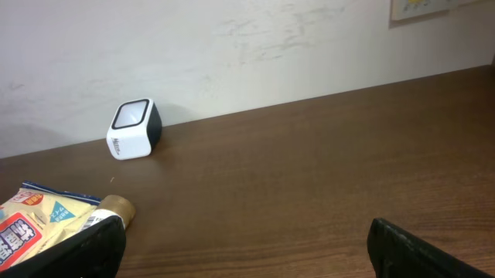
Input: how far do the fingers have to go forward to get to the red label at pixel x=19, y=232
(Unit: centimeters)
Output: 13.8 cm forward.
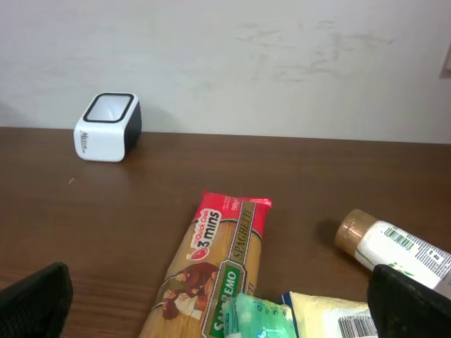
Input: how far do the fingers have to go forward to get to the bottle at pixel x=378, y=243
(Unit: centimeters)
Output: 16.8 cm forward.
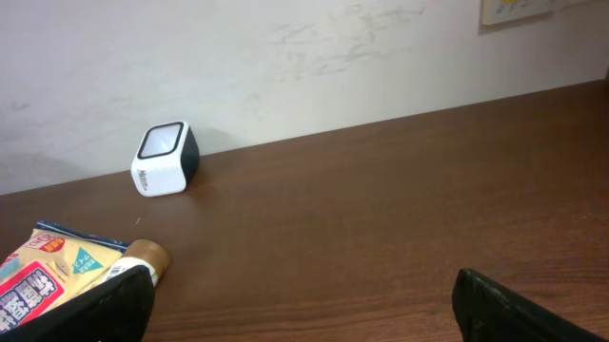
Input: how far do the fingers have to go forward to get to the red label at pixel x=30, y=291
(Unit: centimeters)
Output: 13.7 cm forward.
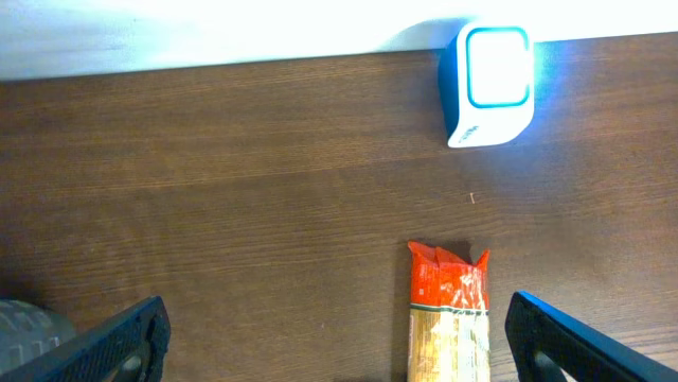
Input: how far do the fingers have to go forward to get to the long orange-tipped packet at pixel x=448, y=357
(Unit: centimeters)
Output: 16.6 cm forward.
